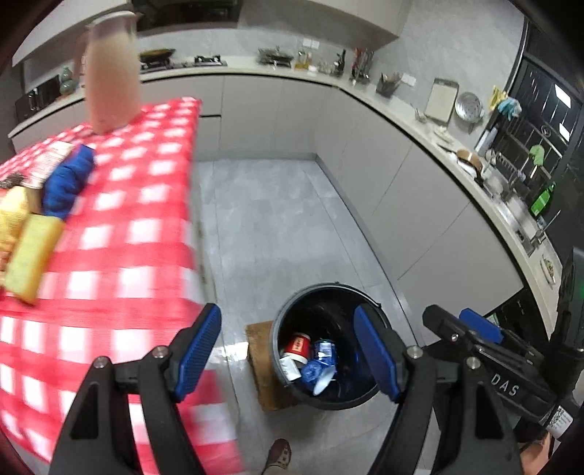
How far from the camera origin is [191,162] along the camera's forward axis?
28.0 cm

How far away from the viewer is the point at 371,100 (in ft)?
3.67

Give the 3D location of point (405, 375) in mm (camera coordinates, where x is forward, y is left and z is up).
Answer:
(64, -45, -47)

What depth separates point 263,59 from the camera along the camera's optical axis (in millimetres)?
1365

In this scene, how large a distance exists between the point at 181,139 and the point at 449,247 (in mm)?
1093

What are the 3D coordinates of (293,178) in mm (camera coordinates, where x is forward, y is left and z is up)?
(1766, -73, 578)

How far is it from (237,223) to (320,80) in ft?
4.22

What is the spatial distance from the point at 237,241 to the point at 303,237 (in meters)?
0.41

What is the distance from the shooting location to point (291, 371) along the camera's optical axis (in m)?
0.42

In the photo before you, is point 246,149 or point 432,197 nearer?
point 432,197

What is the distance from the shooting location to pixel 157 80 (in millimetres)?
1008

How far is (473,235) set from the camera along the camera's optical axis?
0.69 meters

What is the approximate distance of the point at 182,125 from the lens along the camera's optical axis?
33.9 cm

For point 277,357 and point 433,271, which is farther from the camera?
point 433,271

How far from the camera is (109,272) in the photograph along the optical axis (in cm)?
15.8

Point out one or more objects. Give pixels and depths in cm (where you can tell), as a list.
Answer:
- bench (120,234): 18.4 cm
- tall jug (111,69)
- blue cloth (68,181)

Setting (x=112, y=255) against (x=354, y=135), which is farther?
(x=354, y=135)

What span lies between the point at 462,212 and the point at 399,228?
1.420 ft
